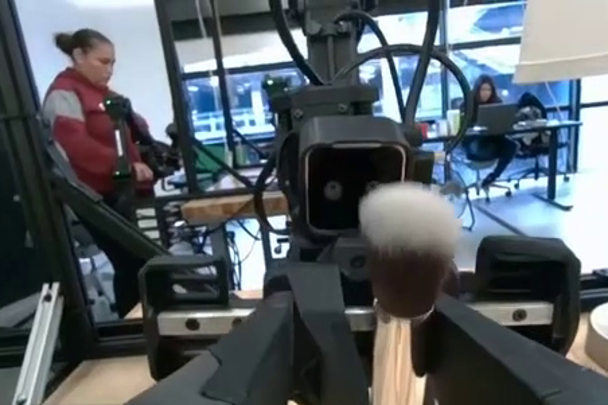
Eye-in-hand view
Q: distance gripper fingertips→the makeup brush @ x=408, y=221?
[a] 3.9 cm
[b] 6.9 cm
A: a
